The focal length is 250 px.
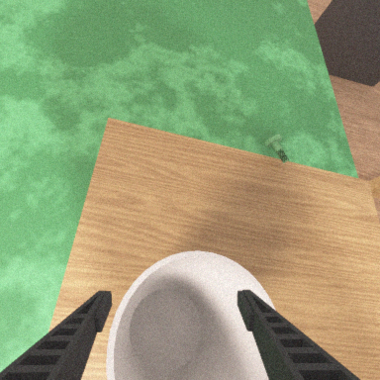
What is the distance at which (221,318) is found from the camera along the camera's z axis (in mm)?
179

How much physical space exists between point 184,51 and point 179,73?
43 mm

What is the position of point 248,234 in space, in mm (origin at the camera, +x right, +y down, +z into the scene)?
(58, 44, 255)

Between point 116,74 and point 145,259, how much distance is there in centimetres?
21.3

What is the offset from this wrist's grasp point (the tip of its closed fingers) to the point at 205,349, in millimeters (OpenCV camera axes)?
(17, 78, 92)

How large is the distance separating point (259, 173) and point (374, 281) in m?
0.166

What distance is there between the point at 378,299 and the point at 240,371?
205mm

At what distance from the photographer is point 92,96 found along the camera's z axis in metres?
0.265

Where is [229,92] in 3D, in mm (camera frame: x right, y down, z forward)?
(50, -128, 330)

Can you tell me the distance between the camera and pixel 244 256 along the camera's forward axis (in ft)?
0.802

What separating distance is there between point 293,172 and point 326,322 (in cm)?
15.9

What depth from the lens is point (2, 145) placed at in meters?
0.216

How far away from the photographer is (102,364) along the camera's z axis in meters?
0.177

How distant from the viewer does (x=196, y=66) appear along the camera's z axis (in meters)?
0.332

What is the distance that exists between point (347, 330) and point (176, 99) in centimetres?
29.8

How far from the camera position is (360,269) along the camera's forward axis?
0.280m

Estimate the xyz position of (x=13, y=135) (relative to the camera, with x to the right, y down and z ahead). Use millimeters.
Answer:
(-165, -52, 223)

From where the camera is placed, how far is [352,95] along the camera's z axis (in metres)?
1.642

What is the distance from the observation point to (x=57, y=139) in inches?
9.22
